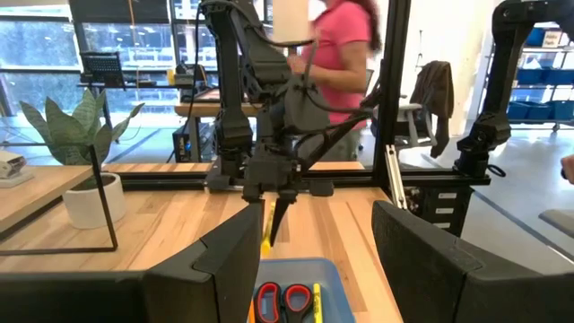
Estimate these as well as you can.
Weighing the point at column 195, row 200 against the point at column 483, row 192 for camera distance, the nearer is the point at column 195, row 200.
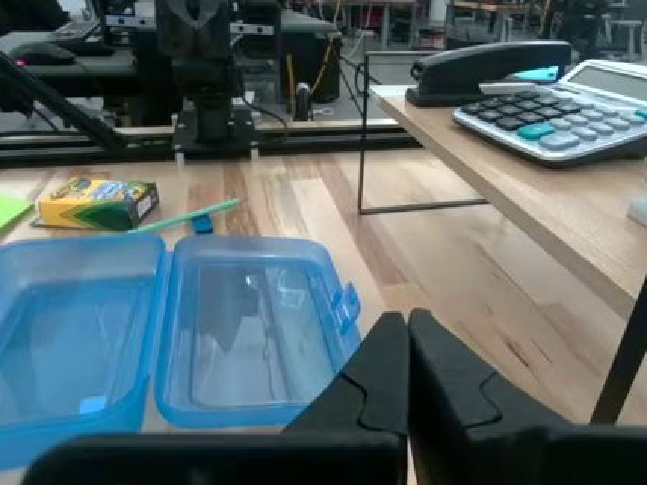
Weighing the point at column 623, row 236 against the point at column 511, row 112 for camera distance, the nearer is the point at column 623, row 236.
